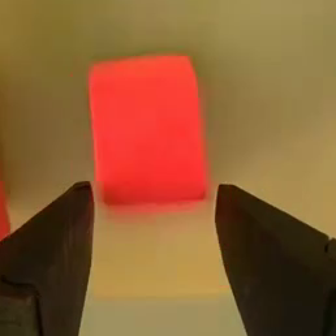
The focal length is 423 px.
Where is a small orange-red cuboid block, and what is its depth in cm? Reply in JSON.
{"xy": [146, 130], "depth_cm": 10.3}
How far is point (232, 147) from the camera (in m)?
0.134
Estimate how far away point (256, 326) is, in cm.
8.2
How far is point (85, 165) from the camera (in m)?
0.139
